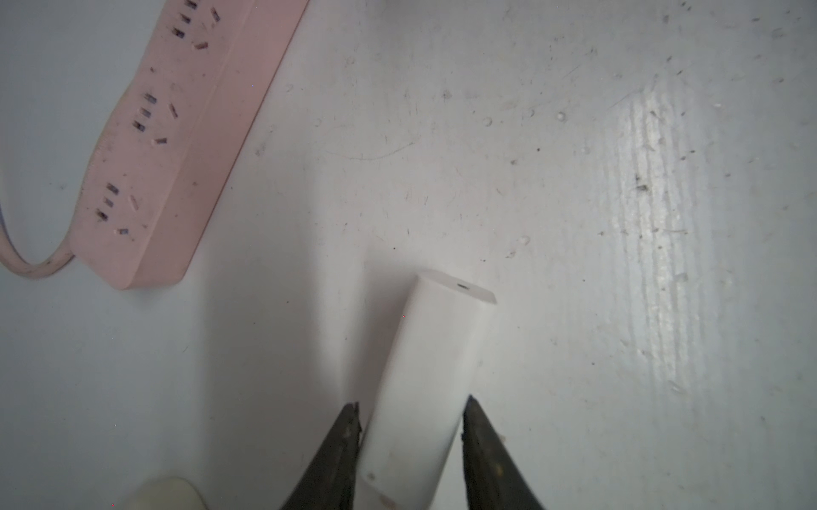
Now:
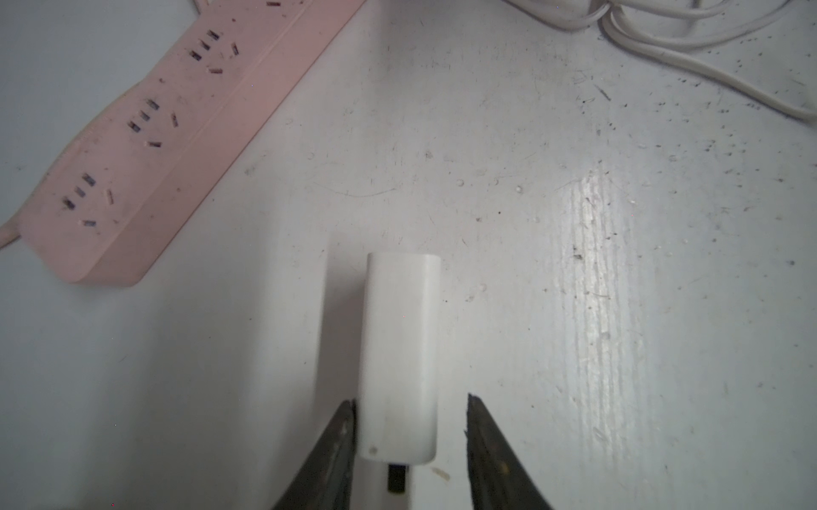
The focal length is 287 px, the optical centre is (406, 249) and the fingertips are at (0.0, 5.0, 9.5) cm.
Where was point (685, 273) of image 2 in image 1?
[794, 187]
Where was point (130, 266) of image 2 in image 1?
[171, 266]
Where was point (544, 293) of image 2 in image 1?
[601, 236]
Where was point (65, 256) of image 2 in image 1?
[111, 266]
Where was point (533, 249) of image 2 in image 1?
[583, 187]
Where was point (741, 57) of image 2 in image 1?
out of view
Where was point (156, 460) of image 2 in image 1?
[230, 434]
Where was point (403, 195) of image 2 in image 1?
[423, 149]
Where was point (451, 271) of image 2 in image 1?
[487, 227]
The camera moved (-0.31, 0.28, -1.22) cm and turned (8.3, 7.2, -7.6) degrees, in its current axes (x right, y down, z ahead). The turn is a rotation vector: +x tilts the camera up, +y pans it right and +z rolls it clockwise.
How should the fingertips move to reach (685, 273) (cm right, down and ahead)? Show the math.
Match in image 1: (794, 187)
Lens distortion: small
Corrected for the turn = (794, 187) rotated by (-8.3, -7.2, 7.6) degrees = (706, 277)
Disparity in x = 706 - 685 = 21 px
Pixels from centre = 706 - 406 = 300 px
Depth = (focal length * move right - pixels from centre * move ahead) / disparity = (287 * (-0.31) - 300 * (-1.22)) / 21 = (-88.97 - (-366)) / 21 = 277.03 / 21 = 13.2 cm
Right of the camera = (x - centre x) * depth / focal length = (685 - 406) * 13.2 / 287 = 12.8 cm
Down from the camera = (y - centre y) * depth / focal length = (273 - 249) * 13.2 / 287 = 1.1 cm
Offset = (right, down, depth) - fingertips = (12.8, 1.1, 13.2) - (0.0, 5.0, 9.5) = (12.8, -3.9, 3.7) cm
Is that point where the fingertips would close? no
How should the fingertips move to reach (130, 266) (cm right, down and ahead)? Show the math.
Match in image 1: (171, 266)
Lens distortion: small
Corrected for the turn = (171, 266) rotated by (-8.3, -7.2, 7.6) degrees = (97, 275)
Disparity in x = 97 - 130 = -33 px
Pixels from centre = 97 - 406 = -309 px
Depth = (focal length * move right - pixels from centre * move ahead) / disparity = (287 * (-0.31) - (-309) * (-1.22)) / (-33) = (-88.97 - 376.98) / (-33) = -465.95 / (-33) = 14.1 cm
Right of the camera = (x - centre x) * depth / focal length = (130 - 406) * 14.1 / 287 = -13.6 cm
Down from the camera = (y - centre y) * depth / focal length = (266 - 249) * 14.1 / 287 = 0.8 cm
Offset = (right, down, depth) - fingertips = (-13.6, 0.8, 14.1) - (0.0, 5.0, 9.5) = (-13.6, -4.2, 4.6) cm
Is that point where the fingertips would close? no
